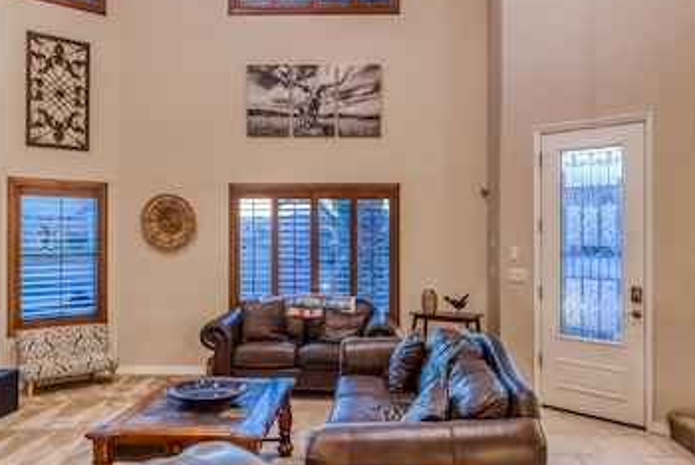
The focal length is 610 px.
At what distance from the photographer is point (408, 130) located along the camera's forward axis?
21.7ft

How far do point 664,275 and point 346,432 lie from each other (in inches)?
124

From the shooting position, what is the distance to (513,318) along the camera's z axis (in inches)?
224

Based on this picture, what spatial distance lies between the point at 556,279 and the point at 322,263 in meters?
2.50

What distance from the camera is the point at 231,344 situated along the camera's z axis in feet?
19.0

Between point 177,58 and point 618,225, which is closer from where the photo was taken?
point 618,225

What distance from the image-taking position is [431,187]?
21.8ft

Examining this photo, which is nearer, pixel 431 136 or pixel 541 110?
pixel 541 110

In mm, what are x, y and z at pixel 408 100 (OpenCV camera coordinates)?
(668, -1461, 6610)

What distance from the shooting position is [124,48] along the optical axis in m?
6.65

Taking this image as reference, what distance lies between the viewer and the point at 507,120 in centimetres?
557

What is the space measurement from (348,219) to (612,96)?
2970 millimetres

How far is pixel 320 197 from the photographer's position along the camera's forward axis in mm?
6681

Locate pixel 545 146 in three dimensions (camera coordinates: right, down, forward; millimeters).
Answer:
(1750, -773, 5337)

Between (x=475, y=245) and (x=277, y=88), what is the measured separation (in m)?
2.76

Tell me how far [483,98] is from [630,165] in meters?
2.11

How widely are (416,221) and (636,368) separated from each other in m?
2.64

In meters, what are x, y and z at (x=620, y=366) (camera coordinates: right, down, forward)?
(2.17, 1.05, 4.94)

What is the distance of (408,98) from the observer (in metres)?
6.61

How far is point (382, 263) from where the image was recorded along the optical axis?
22.0ft
